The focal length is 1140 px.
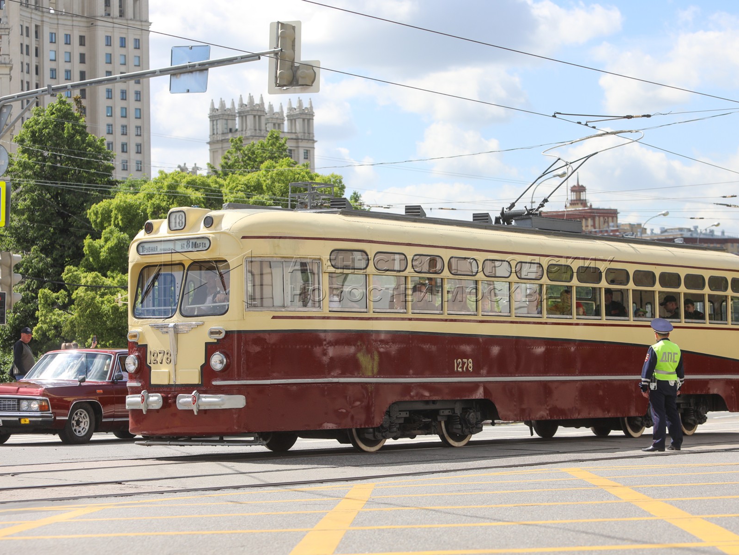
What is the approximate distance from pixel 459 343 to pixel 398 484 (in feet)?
15.7

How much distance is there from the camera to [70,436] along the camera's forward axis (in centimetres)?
1799

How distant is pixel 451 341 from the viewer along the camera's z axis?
49.5 ft

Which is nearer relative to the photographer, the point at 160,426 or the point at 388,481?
the point at 388,481

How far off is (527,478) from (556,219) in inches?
300

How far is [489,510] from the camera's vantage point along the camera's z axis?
8.78 meters

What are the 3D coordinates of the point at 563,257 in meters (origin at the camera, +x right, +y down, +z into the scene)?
(2.88, -0.30, 16.95)

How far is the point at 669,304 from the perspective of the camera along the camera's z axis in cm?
1850

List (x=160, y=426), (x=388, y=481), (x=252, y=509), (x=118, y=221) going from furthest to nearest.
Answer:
(x=118, y=221) → (x=160, y=426) → (x=388, y=481) → (x=252, y=509)

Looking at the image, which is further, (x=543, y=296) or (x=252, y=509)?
(x=543, y=296)

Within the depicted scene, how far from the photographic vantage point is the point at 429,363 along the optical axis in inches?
584

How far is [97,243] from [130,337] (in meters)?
40.4

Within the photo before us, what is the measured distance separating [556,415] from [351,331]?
4046 millimetres

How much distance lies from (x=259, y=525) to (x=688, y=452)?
7994 millimetres

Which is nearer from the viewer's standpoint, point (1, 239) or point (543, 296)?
point (543, 296)

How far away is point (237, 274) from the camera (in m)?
13.5

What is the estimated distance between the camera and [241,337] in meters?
13.4

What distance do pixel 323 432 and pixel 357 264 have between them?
2180mm

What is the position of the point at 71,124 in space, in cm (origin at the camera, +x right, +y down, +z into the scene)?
(-1569, -805, 6049)

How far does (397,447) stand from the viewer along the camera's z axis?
624 inches

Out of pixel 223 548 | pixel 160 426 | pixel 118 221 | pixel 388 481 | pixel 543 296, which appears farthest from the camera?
pixel 118 221

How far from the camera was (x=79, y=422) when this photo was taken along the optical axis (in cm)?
1814

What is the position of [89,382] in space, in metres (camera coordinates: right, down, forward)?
(-4.51, 1.69, 18.47)
